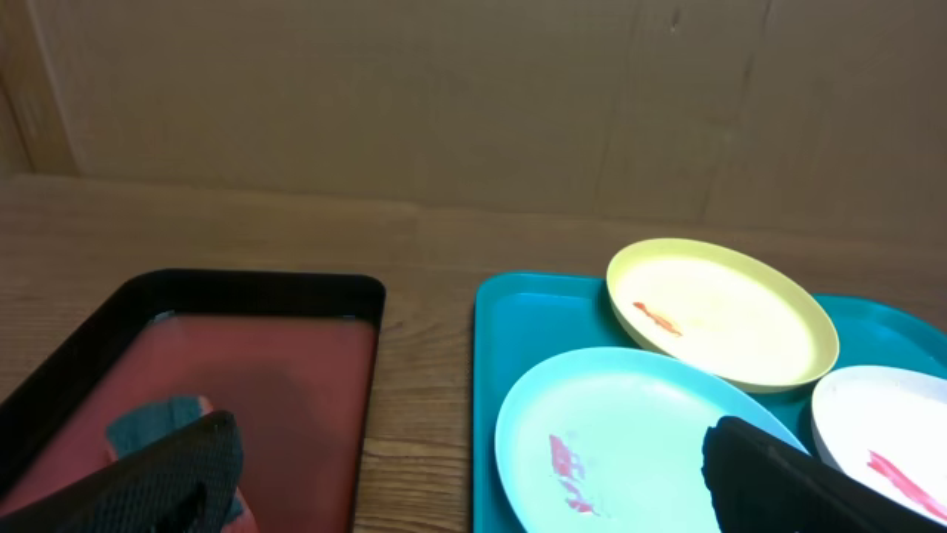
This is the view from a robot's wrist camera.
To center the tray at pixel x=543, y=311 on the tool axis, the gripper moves 6 centimeters to the right and 15 centimeters down.
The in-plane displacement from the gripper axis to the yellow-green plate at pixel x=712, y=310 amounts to 21 centimeters to the right and 15 centimeters down.
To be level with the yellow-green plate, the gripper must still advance 30 centimeters.
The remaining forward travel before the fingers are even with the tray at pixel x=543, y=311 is 29 centimeters.
